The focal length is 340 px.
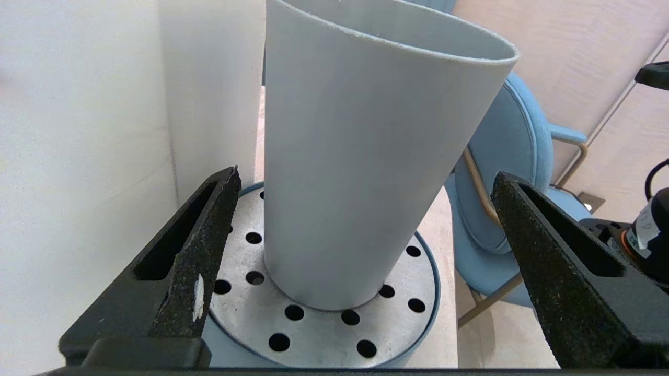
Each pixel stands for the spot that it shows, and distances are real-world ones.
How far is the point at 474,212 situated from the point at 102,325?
2.580 feet

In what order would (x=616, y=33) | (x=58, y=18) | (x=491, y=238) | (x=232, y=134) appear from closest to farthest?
(x=58, y=18) → (x=232, y=134) → (x=491, y=238) → (x=616, y=33)

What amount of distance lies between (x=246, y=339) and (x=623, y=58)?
4.215ft

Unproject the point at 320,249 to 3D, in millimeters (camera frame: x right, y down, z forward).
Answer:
(-6, 22, 133)

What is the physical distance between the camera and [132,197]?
0.422ft

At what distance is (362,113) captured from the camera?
9.4 cm

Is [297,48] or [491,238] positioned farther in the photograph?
[491,238]

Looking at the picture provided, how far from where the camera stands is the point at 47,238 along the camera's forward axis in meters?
0.119

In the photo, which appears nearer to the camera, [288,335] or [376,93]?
[376,93]

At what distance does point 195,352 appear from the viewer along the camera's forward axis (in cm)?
6.1

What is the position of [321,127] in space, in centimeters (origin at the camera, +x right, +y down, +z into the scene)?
(-0.4, -1.9, 10.2)

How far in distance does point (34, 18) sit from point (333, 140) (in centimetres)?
8.2

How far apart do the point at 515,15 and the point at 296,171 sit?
110.8 cm

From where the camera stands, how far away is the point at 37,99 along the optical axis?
9.4 centimetres

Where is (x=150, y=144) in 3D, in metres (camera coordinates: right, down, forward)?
(-0.067, -0.017, 0.124)

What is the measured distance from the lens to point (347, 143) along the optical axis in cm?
10.2

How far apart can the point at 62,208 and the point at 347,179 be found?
0.097 metres

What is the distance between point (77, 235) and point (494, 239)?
732mm

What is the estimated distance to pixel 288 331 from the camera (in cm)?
14.5

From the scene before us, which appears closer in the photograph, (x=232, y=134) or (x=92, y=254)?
(x=92, y=254)

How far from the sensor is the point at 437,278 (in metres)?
0.185

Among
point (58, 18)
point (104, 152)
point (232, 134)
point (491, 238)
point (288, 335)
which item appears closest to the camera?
point (58, 18)

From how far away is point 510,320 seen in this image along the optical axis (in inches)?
45.17
